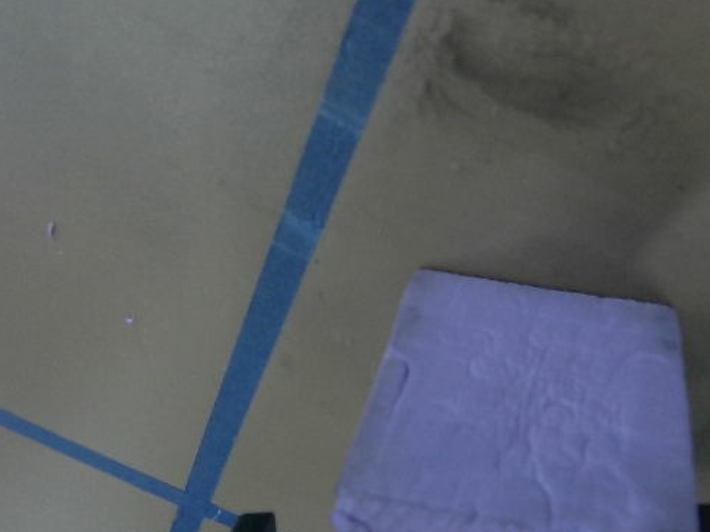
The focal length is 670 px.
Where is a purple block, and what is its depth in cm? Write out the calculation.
Location: (528, 435)
Endpoints: (352, 446), (691, 446)
Apparent size = 691 − 352 = 339 px
True size ≈ 5.8 cm
Depth = focal length × true size / apparent size = 670 × 5.8 / 339 = 11.5 cm
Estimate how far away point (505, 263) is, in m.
0.151
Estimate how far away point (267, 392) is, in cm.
19.5
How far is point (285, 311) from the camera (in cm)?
17.4
